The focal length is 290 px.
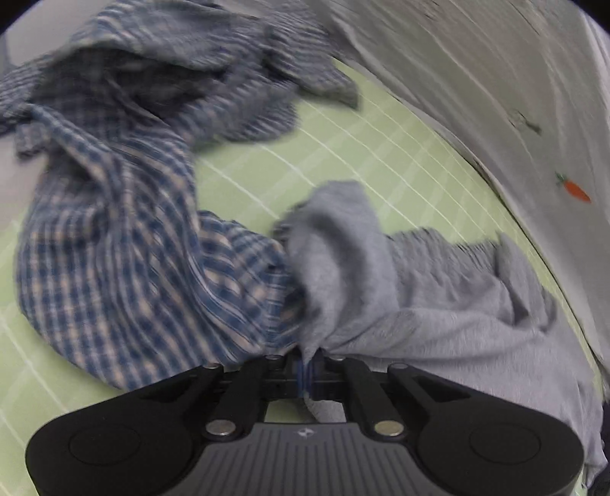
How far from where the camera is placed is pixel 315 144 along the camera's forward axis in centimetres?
25.5

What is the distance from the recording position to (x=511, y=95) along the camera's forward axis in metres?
0.257

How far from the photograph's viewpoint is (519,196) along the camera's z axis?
365mm

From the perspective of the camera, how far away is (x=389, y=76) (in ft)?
1.143

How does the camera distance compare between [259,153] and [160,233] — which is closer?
[160,233]

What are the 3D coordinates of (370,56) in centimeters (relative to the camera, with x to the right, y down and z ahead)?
(9.9, -34.4, 33.8)

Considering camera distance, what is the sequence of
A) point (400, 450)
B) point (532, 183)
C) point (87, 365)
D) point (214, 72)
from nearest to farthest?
point (400, 450)
point (87, 365)
point (214, 72)
point (532, 183)

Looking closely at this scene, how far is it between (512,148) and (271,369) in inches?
17.87

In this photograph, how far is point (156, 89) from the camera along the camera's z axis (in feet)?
0.538

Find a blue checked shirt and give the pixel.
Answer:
[126, 237]

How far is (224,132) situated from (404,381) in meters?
0.221

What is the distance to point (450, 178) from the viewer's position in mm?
325

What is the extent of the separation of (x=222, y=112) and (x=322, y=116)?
4.90 inches

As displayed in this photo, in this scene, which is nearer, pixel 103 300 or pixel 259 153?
pixel 103 300

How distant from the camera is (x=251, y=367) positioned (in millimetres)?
93

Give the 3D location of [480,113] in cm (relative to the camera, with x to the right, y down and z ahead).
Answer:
(25.7, -24.1, 31.0)

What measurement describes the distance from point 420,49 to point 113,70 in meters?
0.390

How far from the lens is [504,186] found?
368mm
